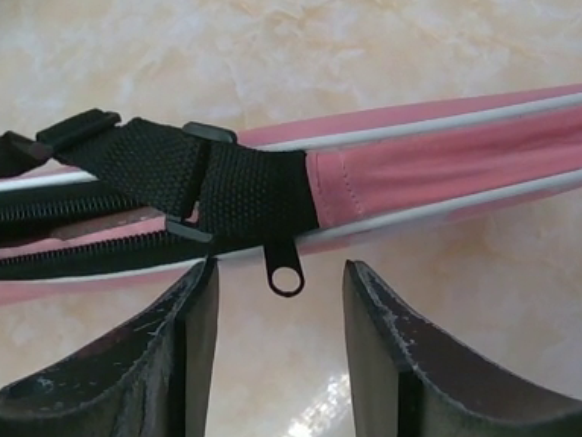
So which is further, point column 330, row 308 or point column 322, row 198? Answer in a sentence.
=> My answer is point column 330, row 308.
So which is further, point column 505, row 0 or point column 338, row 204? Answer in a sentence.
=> My answer is point column 505, row 0.
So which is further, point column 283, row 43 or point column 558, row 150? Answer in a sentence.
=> My answer is point column 283, row 43.
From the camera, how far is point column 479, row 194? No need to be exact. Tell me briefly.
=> Estimated at 16 cm.
